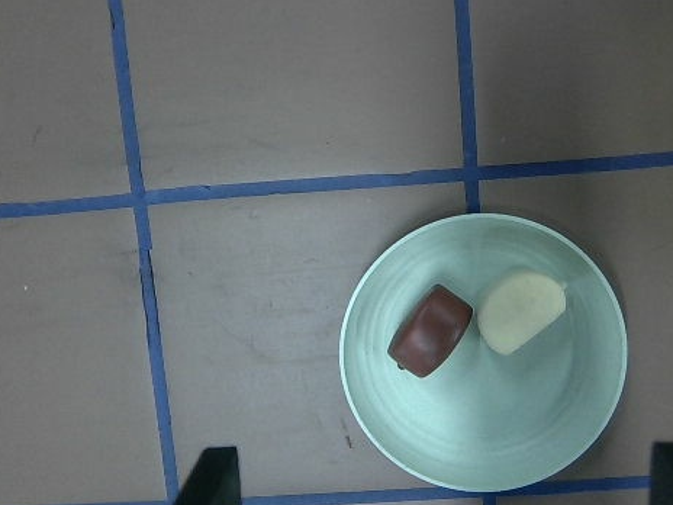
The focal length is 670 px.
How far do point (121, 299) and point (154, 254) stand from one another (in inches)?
1.69

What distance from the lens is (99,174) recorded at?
496mm

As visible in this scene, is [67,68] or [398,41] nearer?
[398,41]

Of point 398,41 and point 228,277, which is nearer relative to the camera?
point 398,41

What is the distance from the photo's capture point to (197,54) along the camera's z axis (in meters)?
0.473

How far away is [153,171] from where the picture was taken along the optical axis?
0.491m

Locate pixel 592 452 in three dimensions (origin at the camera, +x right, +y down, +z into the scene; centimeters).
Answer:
(18.9, 14.7, 48.9)

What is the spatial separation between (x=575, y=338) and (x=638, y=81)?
7.28 inches

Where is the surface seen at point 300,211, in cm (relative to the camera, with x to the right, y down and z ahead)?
(-2.5, -3.0, 48.4)

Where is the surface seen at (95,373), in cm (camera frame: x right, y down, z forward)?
(-18.0, 9.0, 52.4)

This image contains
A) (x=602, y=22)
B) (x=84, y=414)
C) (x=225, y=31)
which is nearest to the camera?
(x=602, y=22)

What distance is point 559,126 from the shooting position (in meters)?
0.452

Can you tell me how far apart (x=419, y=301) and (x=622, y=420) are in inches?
6.83

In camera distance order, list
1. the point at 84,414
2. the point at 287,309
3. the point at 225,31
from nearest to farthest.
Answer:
1. the point at 225,31
2. the point at 287,309
3. the point at 84,414

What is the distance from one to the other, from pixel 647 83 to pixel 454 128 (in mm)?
135

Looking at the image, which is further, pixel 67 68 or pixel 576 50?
pixel 67 68

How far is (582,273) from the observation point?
0.449 meters

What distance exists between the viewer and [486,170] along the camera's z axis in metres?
0.463

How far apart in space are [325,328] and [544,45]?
0.253 metres

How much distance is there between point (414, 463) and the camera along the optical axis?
48.3cm

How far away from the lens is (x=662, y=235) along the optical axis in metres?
0.456

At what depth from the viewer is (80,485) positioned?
54.2 cm

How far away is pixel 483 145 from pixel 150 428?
12.83 inches
